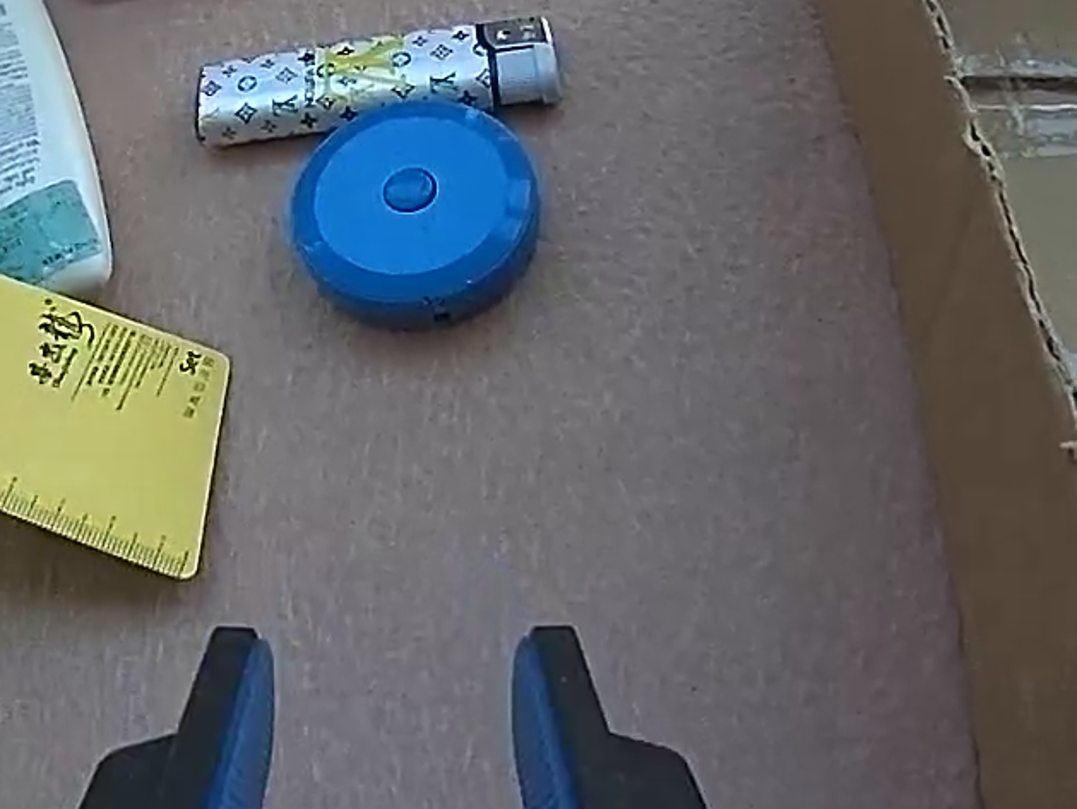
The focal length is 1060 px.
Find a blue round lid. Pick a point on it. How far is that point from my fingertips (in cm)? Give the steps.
Where the fingertips would meet: pixel (397, 679), depth ≈ 12.9 cm
Blue round lid: pixel (416, 209), depth ≈ 20.2 cm
Ahead = object depth − fingertip depth = 20.2 − 12.9 = 7.3 cm
Right of the fingertips ≈ 0.4 cm
Down from the fingertips ≈ -7.1 cm
Straight-line distance = √(ahead² + right² + down²) = √(7.3² + 0.4² + (-7.1)²) = 10.2 cm
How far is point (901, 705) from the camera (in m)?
0.158
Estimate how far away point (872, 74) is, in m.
0.179
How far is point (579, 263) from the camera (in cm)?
20.5
